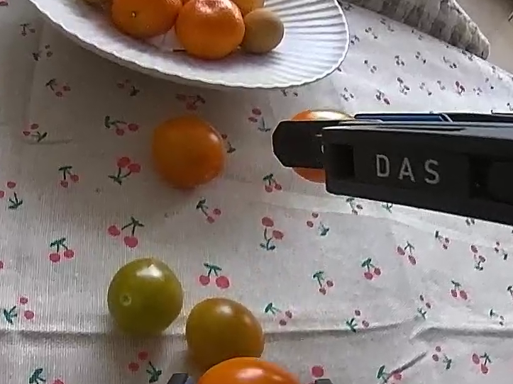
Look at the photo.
1. Would it be a mistake to describe the green tomato at (145, 295) as being to the left of the yellow-green tomato at (225, 332) in this photo?
no
2. Nudge the green tomato at (145, 295) a little leftward in the picture: are the yellow-green tomato at (225, 332) and the green tomato at (145, 295) then further apart or closer together?
further apart
